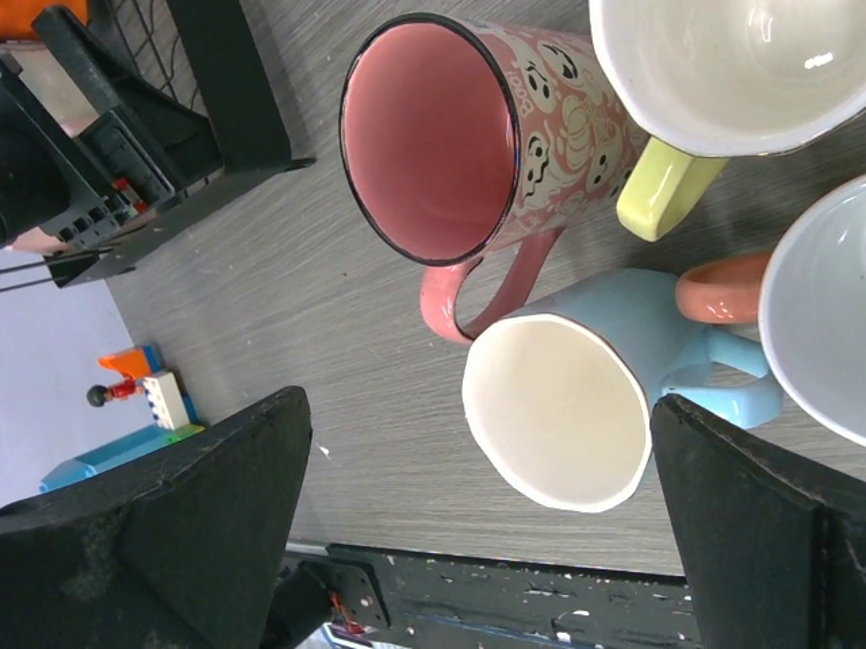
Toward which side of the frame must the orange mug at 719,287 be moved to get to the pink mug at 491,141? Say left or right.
Left.
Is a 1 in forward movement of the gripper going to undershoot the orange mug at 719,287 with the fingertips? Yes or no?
Yes.
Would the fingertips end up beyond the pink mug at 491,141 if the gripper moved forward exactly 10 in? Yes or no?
Yes.
